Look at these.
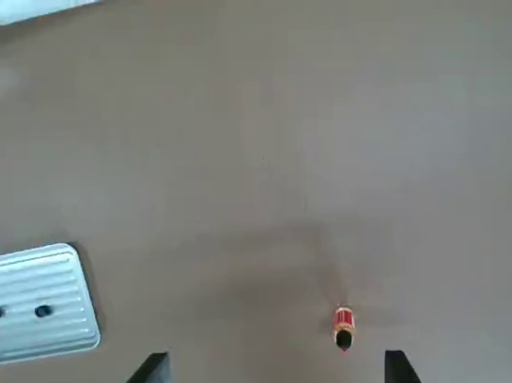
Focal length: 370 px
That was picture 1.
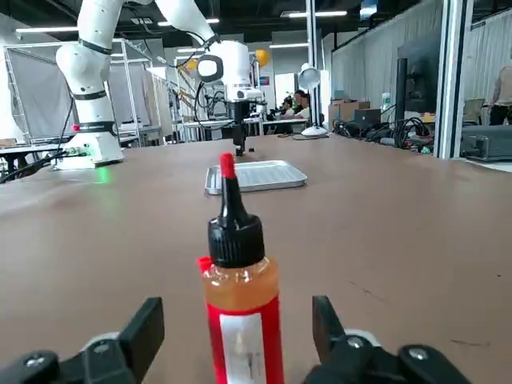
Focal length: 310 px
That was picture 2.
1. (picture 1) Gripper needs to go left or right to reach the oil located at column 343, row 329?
right
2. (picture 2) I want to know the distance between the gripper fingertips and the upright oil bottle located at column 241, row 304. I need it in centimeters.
3.9
